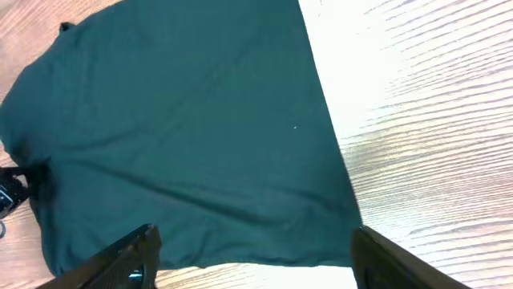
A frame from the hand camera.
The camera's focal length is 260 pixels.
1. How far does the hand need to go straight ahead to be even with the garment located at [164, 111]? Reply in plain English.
Measured along the approach axis, the fingertips are short of the garment located at [164, 111] by 33.0 cm.
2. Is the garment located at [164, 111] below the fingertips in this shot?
No.
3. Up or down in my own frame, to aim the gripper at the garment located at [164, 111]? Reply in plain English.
In gripper coordinates, pointing straight at the garment located at [164, 111] requires the gripper to move down.
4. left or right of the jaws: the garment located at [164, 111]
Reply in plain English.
With the gripper as reference, the garment located at [164, 111] sits to the left.
